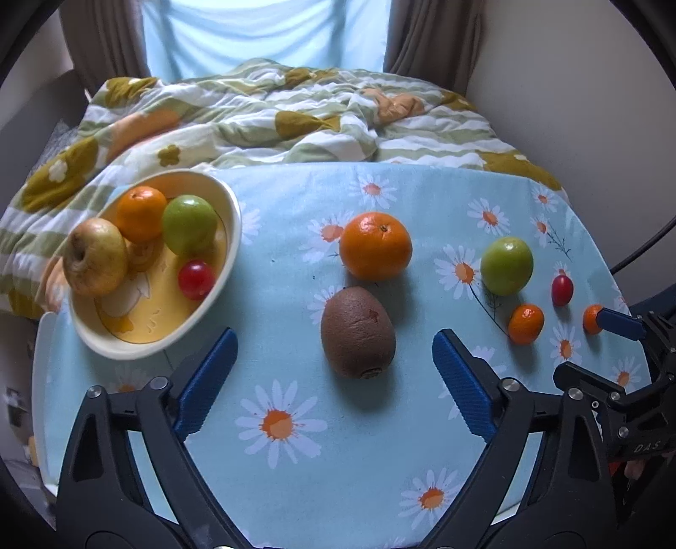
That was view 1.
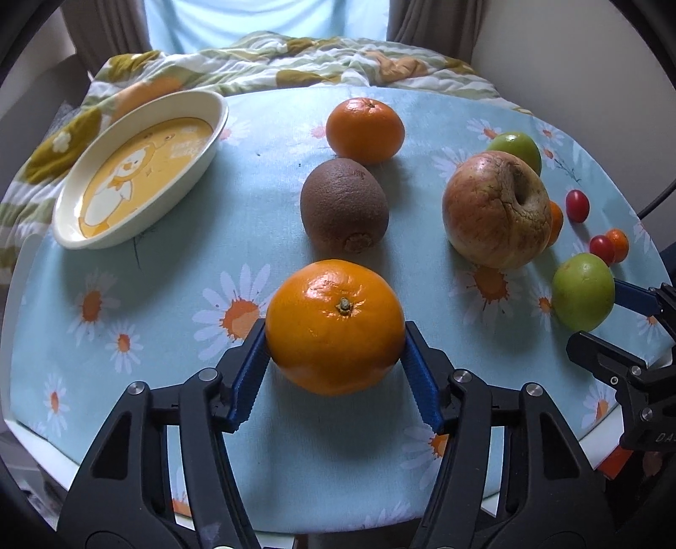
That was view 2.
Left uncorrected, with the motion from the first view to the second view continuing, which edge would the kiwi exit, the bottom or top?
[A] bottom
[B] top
B
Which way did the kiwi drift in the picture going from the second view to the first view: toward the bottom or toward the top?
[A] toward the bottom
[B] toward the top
A
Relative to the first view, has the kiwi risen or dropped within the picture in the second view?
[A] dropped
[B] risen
B
